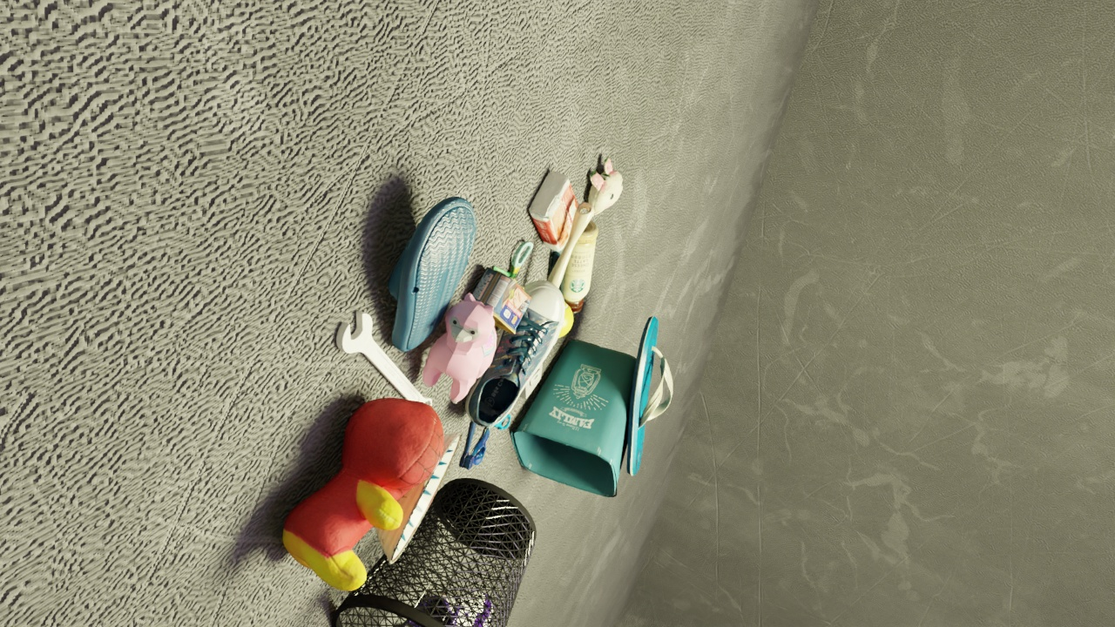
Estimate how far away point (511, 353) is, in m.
1.108
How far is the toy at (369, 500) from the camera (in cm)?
87.0
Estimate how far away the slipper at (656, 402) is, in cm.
143.6
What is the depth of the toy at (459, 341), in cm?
99.0
